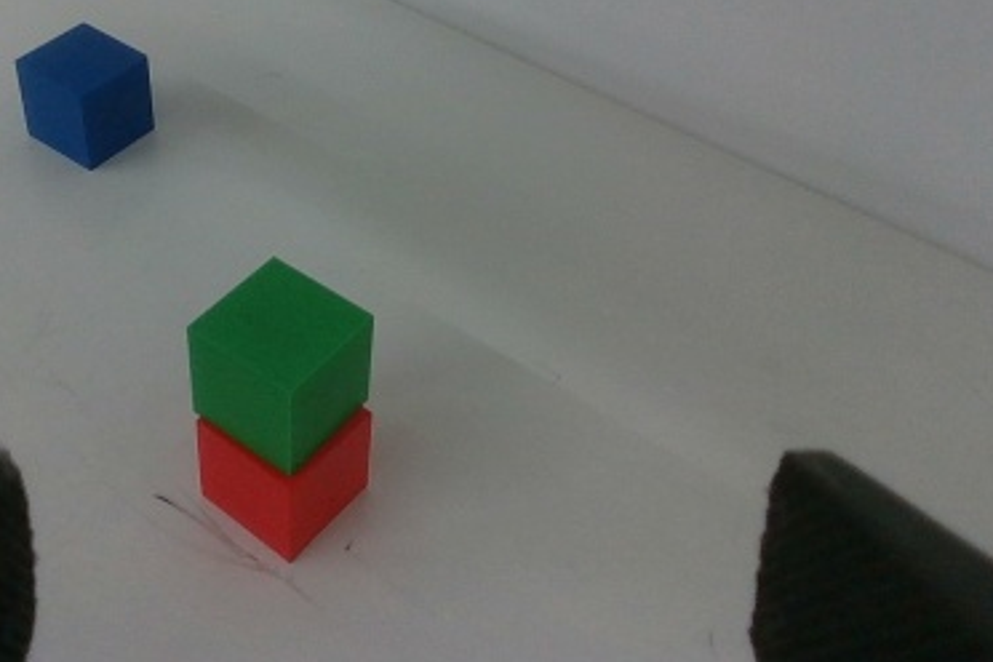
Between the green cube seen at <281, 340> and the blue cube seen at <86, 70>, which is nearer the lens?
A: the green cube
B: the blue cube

A

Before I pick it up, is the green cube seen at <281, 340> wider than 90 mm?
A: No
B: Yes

A

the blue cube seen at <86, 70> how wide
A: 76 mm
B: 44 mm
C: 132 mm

A

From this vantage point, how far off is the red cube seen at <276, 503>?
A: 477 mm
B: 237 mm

A

